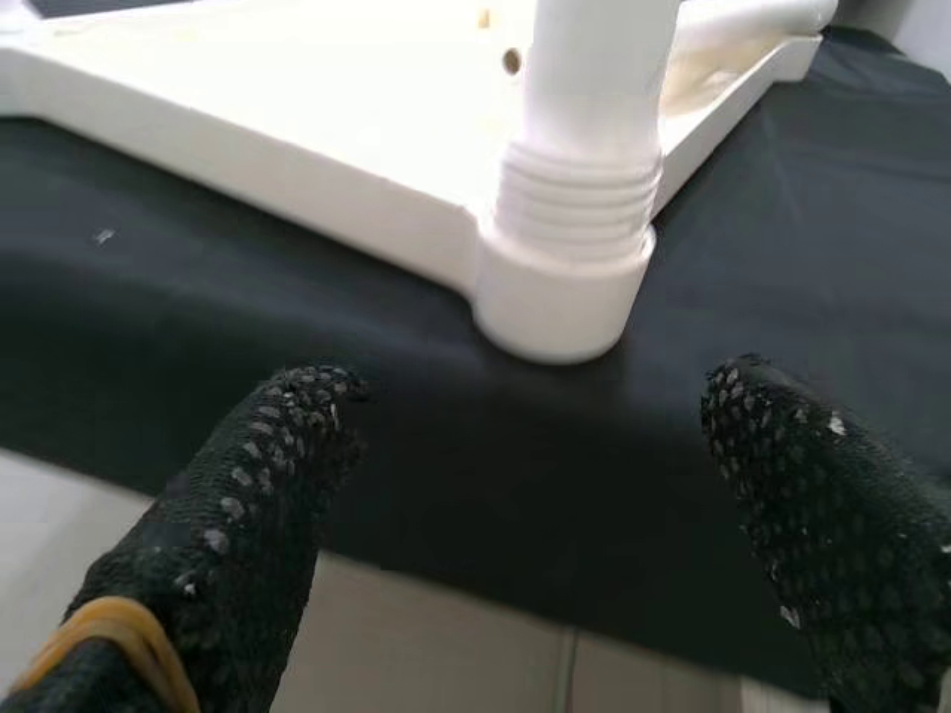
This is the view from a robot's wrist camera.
In the real world, how wide is the ribbed leg socket @ x=572, y=245? approximately 5.2cm
